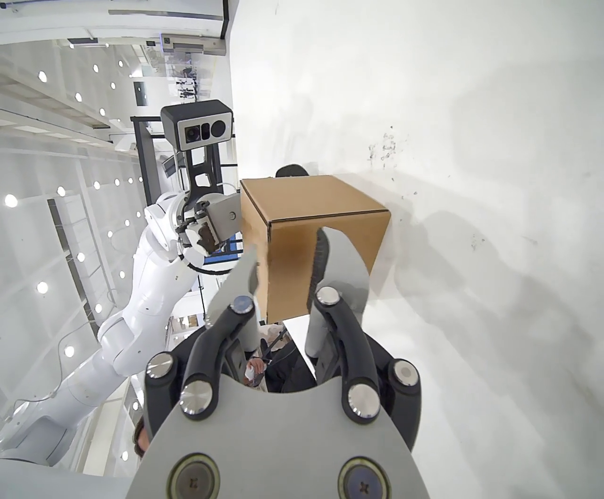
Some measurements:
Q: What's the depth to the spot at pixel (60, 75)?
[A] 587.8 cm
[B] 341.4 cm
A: [B] 341.4 cm
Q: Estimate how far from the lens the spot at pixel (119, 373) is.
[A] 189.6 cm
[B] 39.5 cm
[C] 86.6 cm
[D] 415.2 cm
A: [B] 39.5 cm
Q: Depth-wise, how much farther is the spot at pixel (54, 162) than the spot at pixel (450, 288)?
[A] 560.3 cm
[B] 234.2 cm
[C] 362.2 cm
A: [C] 362.2 cm
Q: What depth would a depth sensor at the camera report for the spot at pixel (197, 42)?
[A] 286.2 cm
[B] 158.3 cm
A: [A] 286.2 cm
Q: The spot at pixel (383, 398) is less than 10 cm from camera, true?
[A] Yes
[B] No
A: [A] Yes
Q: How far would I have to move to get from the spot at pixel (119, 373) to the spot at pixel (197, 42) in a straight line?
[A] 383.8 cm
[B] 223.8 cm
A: [A] 383.8 cm
